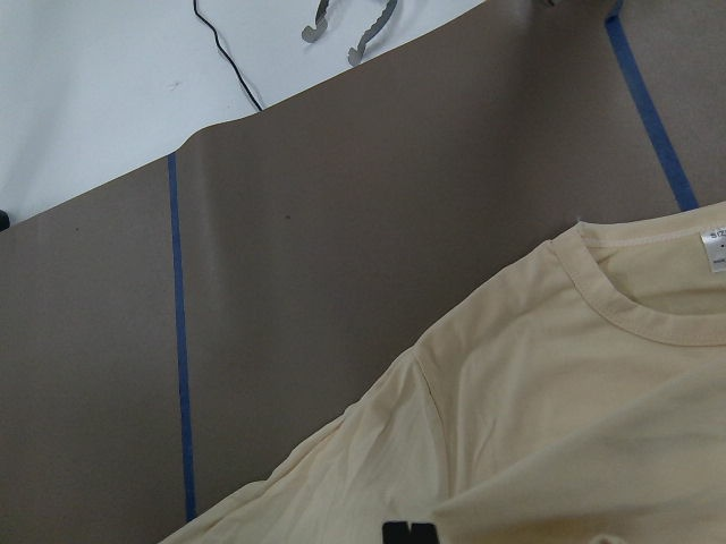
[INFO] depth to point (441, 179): 16 inches
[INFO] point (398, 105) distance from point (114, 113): 20 inches
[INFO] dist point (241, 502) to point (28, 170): 26 inches
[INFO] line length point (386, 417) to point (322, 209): 7 inches
